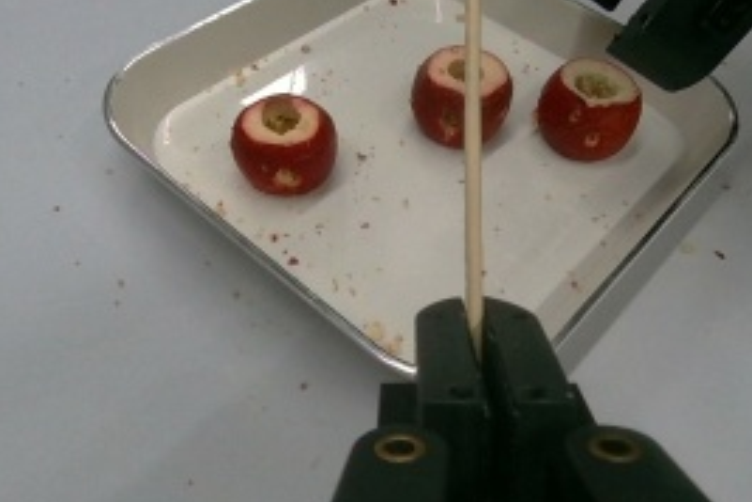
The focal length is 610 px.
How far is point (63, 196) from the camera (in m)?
0.18
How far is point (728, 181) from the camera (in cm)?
19.7
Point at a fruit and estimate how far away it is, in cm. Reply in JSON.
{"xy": [285, 133], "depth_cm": 16.8}
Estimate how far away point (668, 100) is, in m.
0.20
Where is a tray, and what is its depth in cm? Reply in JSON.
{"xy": [328, 40], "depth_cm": 21.8}
